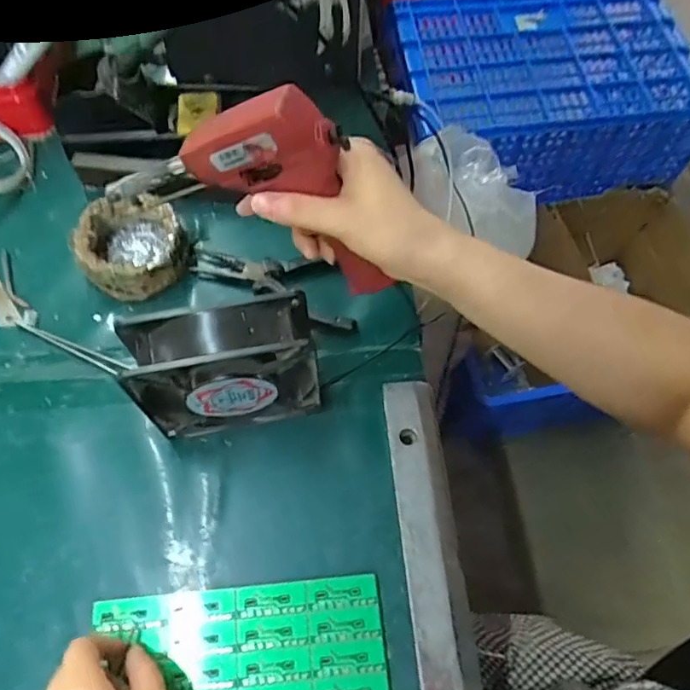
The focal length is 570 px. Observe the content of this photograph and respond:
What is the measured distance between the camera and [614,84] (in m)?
1.081

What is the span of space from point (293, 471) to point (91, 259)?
0.775ft

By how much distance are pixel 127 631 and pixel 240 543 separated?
0.091 m

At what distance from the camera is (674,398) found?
36.8 centimetres

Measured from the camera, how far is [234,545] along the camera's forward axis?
40.0 cm

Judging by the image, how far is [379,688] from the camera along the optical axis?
35.1 cm

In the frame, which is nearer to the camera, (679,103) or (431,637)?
(431,637)

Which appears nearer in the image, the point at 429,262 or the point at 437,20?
the point at 429,262

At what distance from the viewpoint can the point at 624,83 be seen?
1077 mm

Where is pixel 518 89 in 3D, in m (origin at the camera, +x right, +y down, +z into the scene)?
(0.309, -0.454, 1.049)

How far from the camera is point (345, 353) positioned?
465 millimetres

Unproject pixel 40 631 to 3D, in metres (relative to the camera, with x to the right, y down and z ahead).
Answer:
(-0.206, 0.194, 0.369)

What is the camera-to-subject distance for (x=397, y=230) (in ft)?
1.110

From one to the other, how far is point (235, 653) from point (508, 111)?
3.210ft

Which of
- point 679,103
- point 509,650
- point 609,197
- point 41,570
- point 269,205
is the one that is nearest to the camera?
point 269,205

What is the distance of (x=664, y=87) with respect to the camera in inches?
43.08

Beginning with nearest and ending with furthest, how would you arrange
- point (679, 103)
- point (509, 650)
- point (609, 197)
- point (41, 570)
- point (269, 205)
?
point (269, 205)
point (41, 570)
point (509, 650)
point (679, 103)
point (609, 197)

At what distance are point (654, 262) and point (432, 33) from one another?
628mm

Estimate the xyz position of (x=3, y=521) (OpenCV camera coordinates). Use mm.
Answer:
(-248, 129, 401)

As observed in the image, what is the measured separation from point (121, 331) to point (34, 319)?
17.4 centimetres

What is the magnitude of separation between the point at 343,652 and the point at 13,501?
262 mm

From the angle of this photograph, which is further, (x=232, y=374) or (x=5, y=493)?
(x=5, y=493)

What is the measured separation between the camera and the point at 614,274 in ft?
4.227
